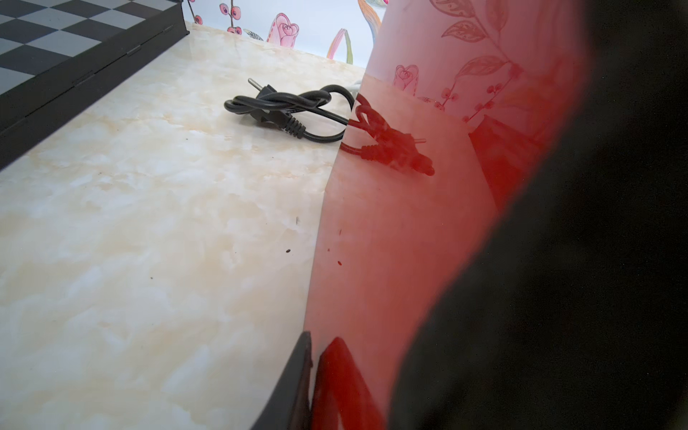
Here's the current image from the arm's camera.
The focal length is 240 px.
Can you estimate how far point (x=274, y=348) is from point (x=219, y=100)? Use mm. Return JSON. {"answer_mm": 255}
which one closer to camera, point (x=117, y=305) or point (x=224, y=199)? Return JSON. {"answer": "point (x=117, y=305)"}
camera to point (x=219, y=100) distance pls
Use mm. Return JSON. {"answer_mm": 277}
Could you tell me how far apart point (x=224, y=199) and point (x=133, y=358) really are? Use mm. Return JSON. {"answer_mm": 110}
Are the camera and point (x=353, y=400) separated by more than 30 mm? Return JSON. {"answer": true}
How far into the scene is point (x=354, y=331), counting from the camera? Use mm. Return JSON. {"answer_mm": 128}
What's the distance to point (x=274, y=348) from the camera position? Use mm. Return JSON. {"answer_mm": 143}
